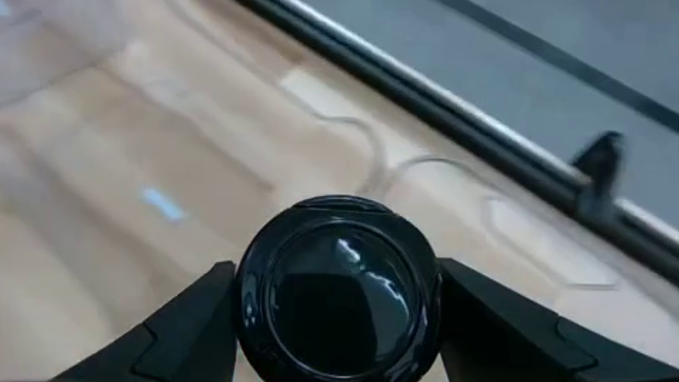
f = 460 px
**Question:** depth from camera for pixel x=552, y=37
Answer in cm.
**Answer:** Seen from the camera, pixel x=552, y=37 lies at a depth of 170.8 centimeters.

**Question:** I want to know how far pixel x=400, y=219 is from pixel x=552, y=37. Answer in cm.
**Answer:** Measured point to point, pixel x=400, y=219 and pixel x=552, y=37 are 184.5 centimeters apart.

**Question:** Estimate how far the round black cap near x=335, y=304 lies from pixel x=353, y=20 in the physical scene. Answer in cm.
**Answer:** distance from pixel x=353, y=20 to the round black cap near x=335, y=304 is roughly 170.3 centimeters

**Question:** If you measured straight from pixel x=67, y=85 to pixel x=366, y=359 with a ruler, what would you get (cm)?
**Answer:** The straight-line distance between pixel x=67, y=85 and pixel x=366, y=359 is 41.2 centimeters.

**Question:** How far does pixel x=265, y=371 sit from pixel x=75, y=46 (cm)?
**Answer:** distance from pixel x=75, y=46 to pixel x=265, y=371 is roughly 43.3 centimeters

